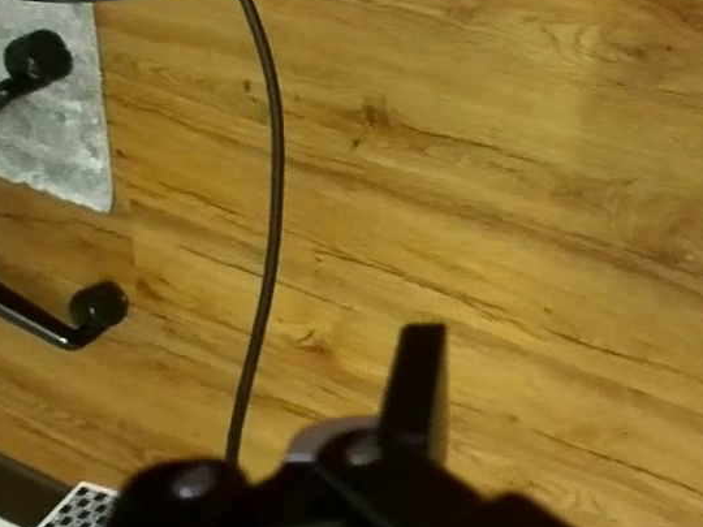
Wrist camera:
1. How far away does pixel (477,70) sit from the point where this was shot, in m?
1.00 m
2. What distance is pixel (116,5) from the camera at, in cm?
123 cm
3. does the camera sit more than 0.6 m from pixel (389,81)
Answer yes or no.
yes
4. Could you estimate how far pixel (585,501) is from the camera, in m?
1.21 m
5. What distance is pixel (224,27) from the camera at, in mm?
1154 mm
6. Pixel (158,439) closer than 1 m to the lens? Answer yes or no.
no
